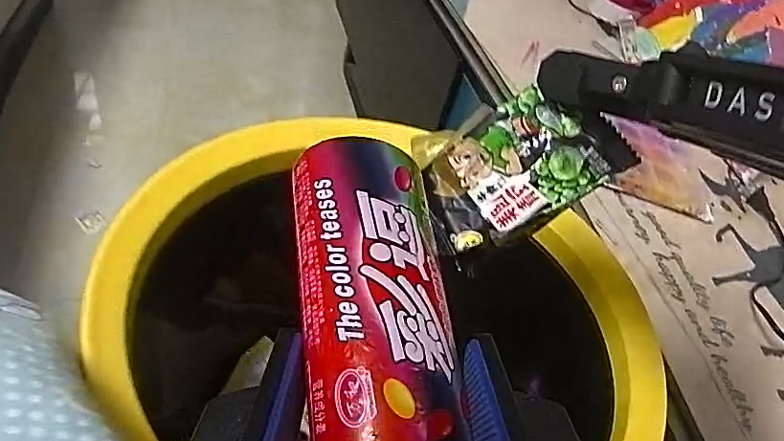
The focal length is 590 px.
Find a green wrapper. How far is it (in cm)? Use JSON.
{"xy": [521, 176], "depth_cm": 20.6}
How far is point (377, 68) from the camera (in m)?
1.003
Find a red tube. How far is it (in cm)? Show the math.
Pixel: (382, 324)
Edge pixels: (307, 362), (455, 350)
Size in pixels = √((455 - 307)² + (362 - 350)²) = 148 px
Physical size ≈ 2.8 cm
Distance = focal length · physical size / size in pixels = 590 · 2.8 / 148 = 11.2 cm
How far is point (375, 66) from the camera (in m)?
1.016
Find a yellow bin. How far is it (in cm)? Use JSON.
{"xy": [621, 305], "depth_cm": 29.0}
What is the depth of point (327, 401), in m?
0.098
